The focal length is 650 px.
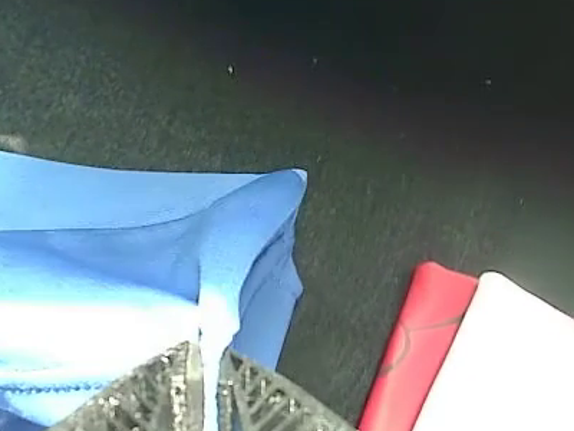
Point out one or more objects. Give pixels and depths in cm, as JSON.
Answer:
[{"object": "red cloth", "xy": [425, 338], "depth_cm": 26.6}]

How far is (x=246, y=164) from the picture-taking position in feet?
0.892

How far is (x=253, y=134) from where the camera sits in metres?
0.275

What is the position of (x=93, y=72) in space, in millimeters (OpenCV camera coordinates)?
(-78, -58, 262)

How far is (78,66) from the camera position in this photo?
26.1 centimetres

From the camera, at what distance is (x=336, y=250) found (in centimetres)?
27.6

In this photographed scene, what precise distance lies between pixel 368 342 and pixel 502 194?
9.0 centimetres

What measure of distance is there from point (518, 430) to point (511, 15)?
18.4cm

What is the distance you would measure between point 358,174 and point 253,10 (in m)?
0.083

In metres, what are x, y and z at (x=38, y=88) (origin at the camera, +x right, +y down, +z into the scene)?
(-0.099, -0.050, 0.256)

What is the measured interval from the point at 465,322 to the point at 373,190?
0.066 metres

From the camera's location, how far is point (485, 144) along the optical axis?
30.0cm

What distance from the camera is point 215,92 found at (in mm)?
274

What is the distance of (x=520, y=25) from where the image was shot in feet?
1.035

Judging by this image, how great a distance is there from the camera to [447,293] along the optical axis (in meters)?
0.272
